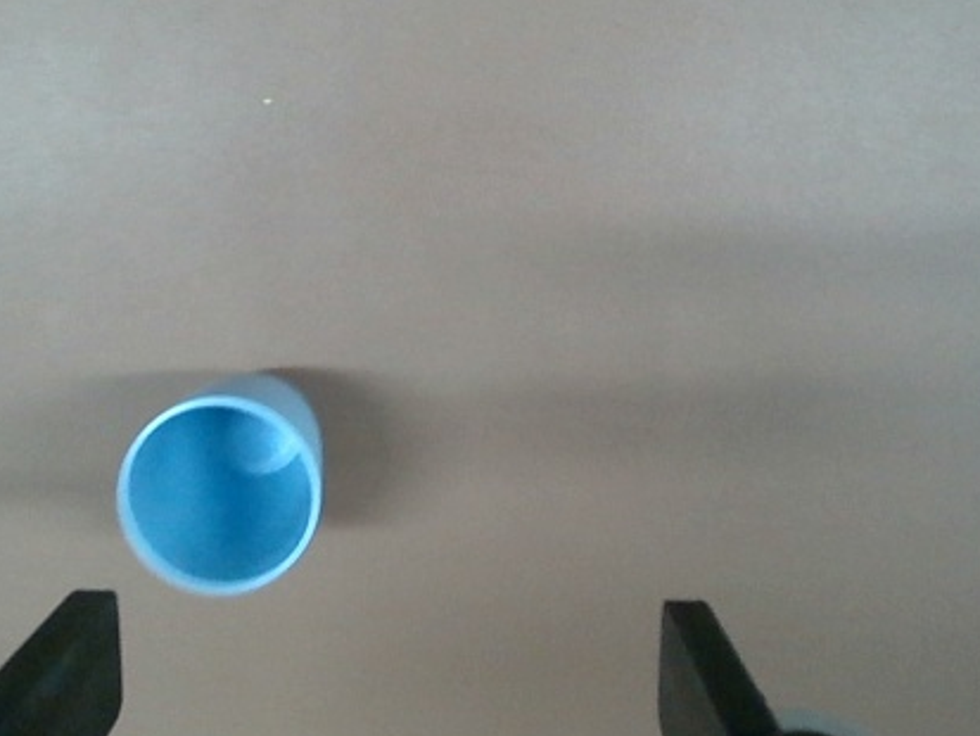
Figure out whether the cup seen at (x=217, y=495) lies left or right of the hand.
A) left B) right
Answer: A) left
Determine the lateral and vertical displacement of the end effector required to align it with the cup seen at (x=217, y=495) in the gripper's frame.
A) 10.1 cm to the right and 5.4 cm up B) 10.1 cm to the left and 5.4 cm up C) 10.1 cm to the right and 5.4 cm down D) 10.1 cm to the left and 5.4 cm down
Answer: D) 10.1 cm to the left and 5.4 cm down
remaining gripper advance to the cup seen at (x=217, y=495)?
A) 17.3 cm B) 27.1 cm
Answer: B) 27.1 cm
